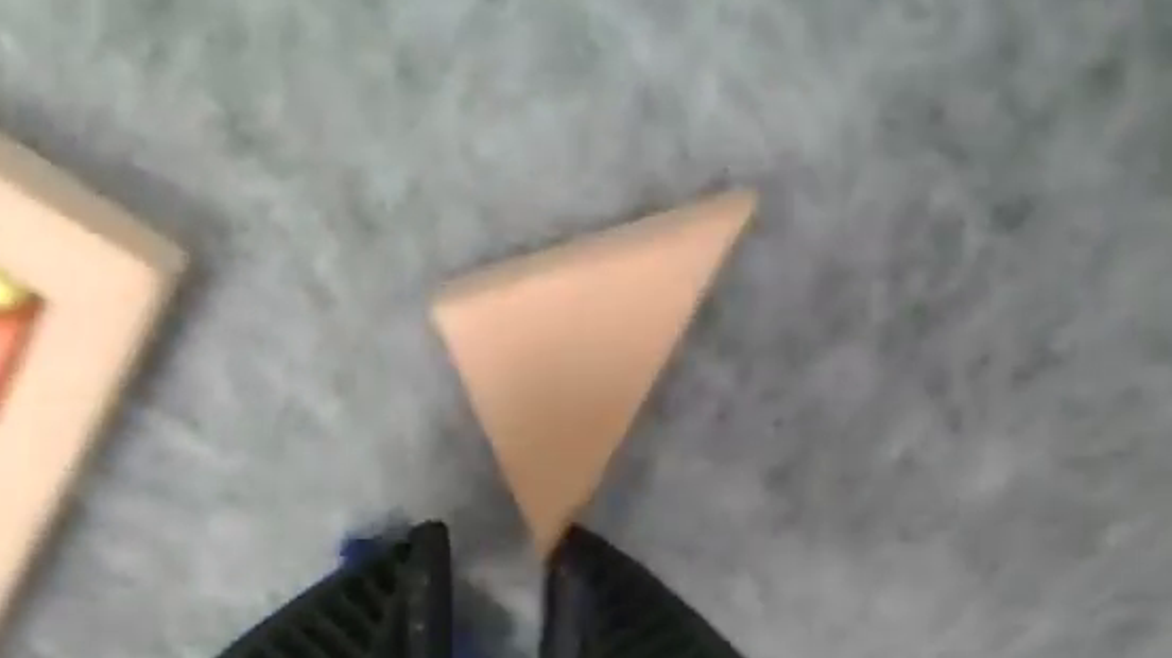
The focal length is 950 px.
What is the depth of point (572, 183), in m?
0.102
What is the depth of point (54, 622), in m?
0.133
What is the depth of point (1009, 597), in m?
0.125
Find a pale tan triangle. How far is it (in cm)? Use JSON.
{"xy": [561, 338], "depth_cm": 10.1}
